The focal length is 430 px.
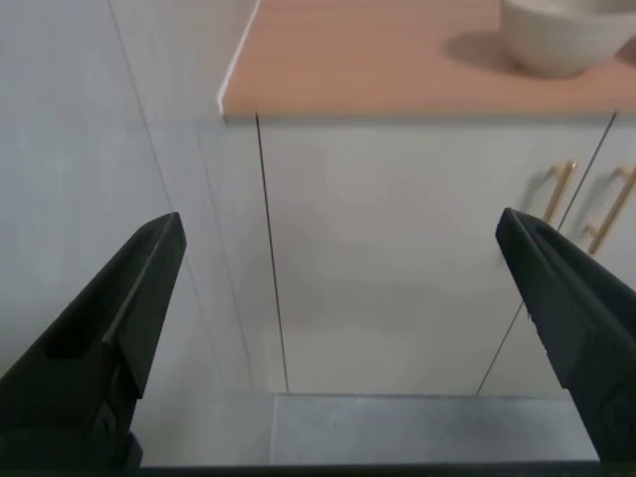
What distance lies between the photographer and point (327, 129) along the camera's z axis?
46.6cm

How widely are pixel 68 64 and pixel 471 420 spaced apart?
0.99 meters

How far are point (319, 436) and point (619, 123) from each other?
0.77 meters

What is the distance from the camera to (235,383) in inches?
21.21

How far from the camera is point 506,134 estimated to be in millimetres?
478

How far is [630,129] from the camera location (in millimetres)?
479

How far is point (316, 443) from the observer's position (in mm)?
910

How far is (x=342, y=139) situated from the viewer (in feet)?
1.56

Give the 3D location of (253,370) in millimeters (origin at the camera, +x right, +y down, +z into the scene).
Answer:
(-100, 205, 667)

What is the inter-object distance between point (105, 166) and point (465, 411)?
94.4cm

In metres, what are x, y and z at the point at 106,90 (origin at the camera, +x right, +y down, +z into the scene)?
(-0.108, -0.075, 0.219)

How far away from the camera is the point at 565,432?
91.0cm

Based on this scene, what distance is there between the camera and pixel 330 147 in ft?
1.58

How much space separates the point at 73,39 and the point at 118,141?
5.6cm

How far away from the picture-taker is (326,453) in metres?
0.90

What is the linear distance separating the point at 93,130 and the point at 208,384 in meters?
0.29

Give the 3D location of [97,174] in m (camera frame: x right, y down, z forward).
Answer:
(-0.109, -0.032, 0.212)
